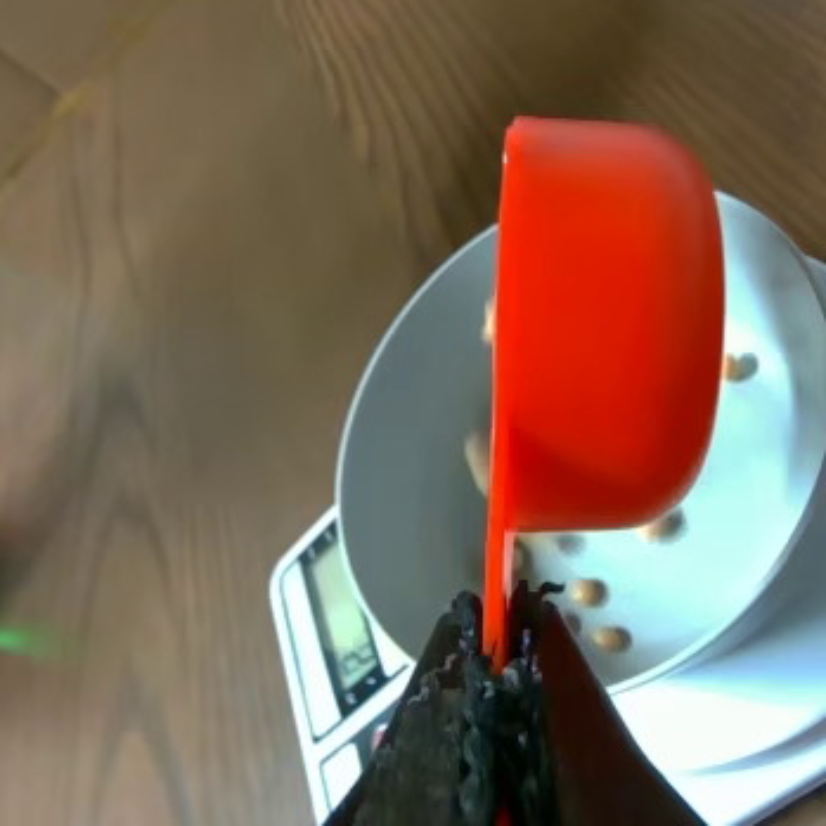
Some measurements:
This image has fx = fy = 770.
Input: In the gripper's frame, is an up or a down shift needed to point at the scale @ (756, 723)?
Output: down
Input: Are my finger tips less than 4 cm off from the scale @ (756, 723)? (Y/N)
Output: N
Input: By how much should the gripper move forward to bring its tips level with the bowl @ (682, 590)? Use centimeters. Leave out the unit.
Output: 6.5
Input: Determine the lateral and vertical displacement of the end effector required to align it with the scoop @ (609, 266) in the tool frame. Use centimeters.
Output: right 1.7, up 4.6
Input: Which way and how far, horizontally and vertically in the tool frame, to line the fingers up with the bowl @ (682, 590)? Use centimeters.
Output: right 4.5, down 3.8
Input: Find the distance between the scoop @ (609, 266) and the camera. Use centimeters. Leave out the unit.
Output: 9.7
